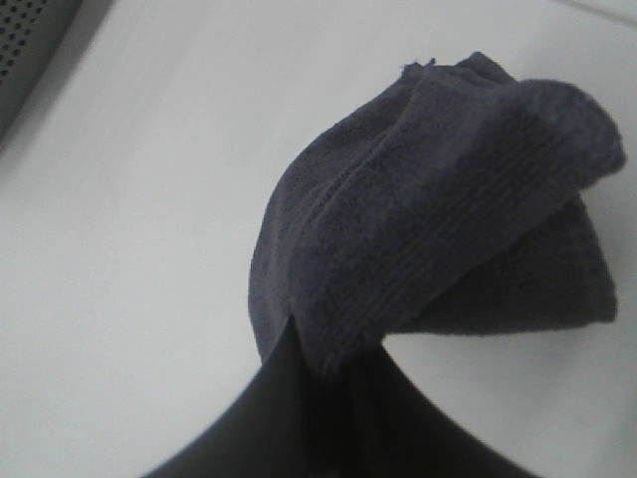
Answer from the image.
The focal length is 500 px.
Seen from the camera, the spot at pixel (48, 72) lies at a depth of 46.6 cm.
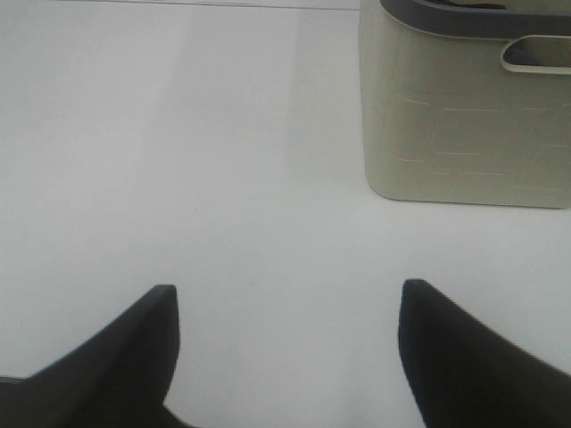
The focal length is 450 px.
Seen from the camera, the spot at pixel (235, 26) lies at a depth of 66.4 cm.
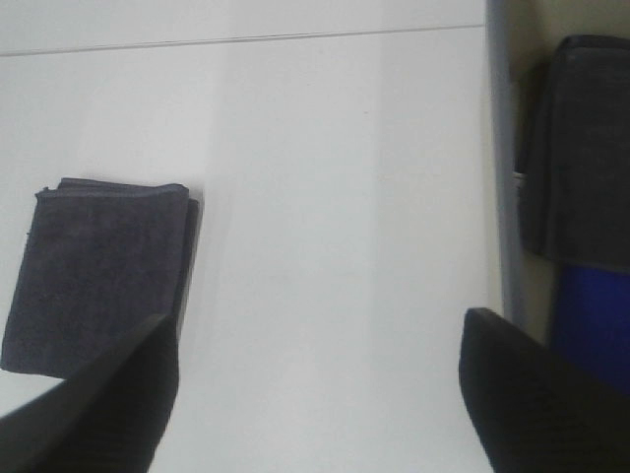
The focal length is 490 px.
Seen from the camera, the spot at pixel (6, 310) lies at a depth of 46.3 cm.
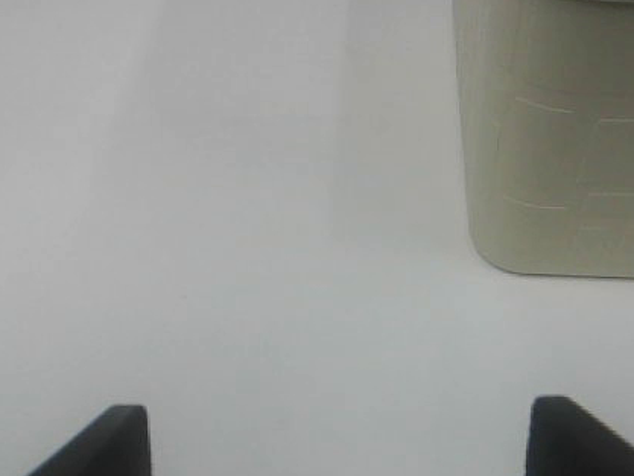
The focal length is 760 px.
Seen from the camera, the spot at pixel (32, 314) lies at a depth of 44.4 cm.
